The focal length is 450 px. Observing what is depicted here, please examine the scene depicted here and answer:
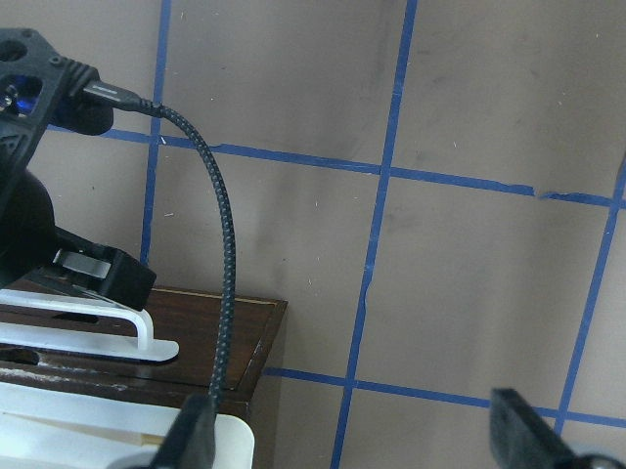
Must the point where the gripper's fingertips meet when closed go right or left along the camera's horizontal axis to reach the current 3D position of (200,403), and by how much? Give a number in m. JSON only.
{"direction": "left", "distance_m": 0.047}

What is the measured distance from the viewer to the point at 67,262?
0.836 ft

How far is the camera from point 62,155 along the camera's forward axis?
0.49 metres

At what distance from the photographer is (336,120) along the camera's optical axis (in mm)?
464

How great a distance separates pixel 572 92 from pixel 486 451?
0.40 metres

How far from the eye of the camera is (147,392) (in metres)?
0.29

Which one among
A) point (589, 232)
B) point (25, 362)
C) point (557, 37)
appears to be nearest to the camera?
point (25, 362)

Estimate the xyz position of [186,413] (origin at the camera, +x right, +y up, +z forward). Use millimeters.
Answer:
(-37, -51, 131)

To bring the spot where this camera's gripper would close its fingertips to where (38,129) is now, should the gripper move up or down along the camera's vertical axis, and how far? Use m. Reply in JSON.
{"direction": "up", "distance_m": 0.111}

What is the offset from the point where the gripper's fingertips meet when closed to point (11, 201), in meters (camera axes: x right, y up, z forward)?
(-0.151, 0.074, 0.046)

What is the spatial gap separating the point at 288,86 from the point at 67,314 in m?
0.29

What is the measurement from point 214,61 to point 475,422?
1.588 feet

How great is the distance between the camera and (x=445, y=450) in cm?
52.0

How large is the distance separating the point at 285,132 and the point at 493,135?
0.693 feet

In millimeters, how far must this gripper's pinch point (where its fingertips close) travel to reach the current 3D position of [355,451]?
416

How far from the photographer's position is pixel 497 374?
1.645 ft

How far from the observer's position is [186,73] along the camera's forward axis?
1.524 ft

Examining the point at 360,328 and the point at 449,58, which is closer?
the point at 449,58

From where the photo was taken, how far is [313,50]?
1.489 feet

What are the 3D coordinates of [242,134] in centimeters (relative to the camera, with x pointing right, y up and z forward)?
(-7.5, 10.6, 47.2)

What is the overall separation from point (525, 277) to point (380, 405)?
0.698ft

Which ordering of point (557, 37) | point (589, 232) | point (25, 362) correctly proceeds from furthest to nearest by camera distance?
point (589, 232), point (557, 37), point (25, 362)

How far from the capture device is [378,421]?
0.52 m

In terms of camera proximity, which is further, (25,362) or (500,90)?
(500,90)

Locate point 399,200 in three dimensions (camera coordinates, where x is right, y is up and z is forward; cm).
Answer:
(8.9, 3.7, 47.5)

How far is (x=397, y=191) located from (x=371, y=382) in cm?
21.6
